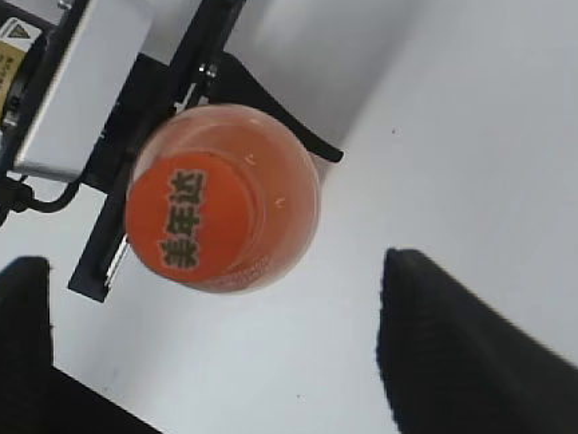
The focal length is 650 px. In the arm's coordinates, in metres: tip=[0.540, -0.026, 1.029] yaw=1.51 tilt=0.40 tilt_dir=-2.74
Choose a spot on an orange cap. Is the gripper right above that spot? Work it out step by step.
Orange cap: at (191, 216)
Where the gripper would land: (238, 269)
Error right in the picture ~ -0.011 m
Error up in the picture ~ 0.012 m
Picture right, in the arm's axes = (cos(yaw), sin(yaw)) = (cos(1.51), sin(1.51)) = (0.061, 0.998)
Picture up, in the arm's axes = (-sin(yaw), cos(yaw)) = (-0.998, 0.061)
Move = error right * picture right + error up * picture up = -0.011 * (0.061, 0.998) + 0.012 * (-0.998, 0.061) = (-0.013, -0.010) m
Target = tip + move = (0.540, -0.026) + (-0.013, -0.010) = (0.527, -0.036) m
Distance to move = sqrt((-0.013)**2 + (-0.010)**2) = 0.016 m
Lined up (within 0.02 m)? 0.016 < 0.02, so yes
